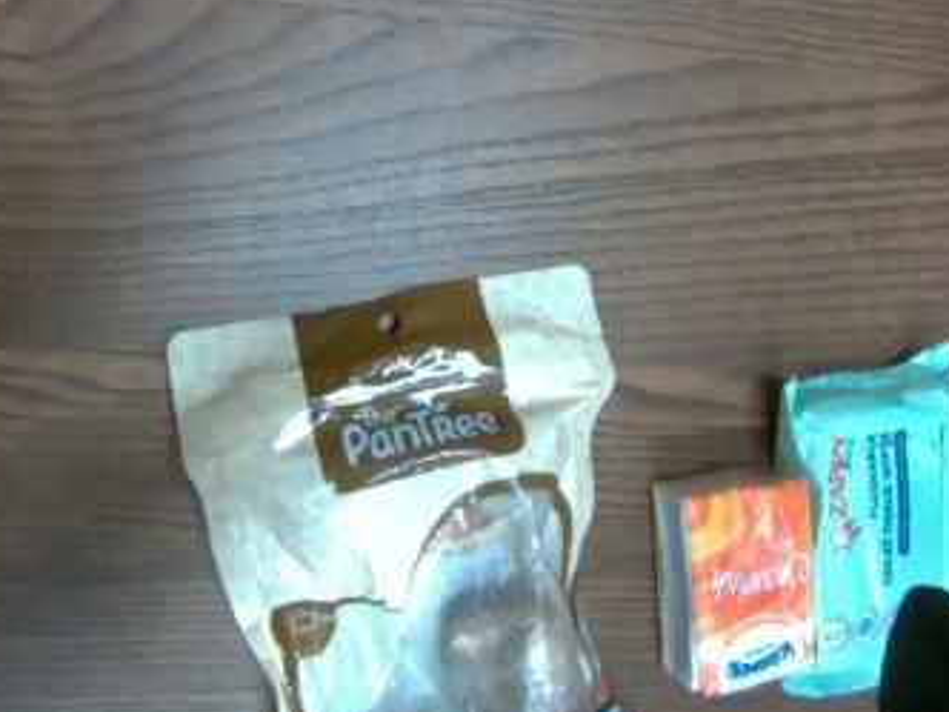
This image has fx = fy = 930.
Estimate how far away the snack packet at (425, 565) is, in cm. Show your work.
Physical size ≈ 12.7 cm
Endpoints: (226, 590), (578, 546)
Apparent size = √((578 − 226)² + (590 − 546)²) = 355 px
Distance = focal length × physical size / apparent size = 930 × 12.7 / 355 = 33.3 cm
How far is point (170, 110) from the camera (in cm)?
31.4
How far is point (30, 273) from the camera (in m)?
0.307
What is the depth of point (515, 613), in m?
0.322
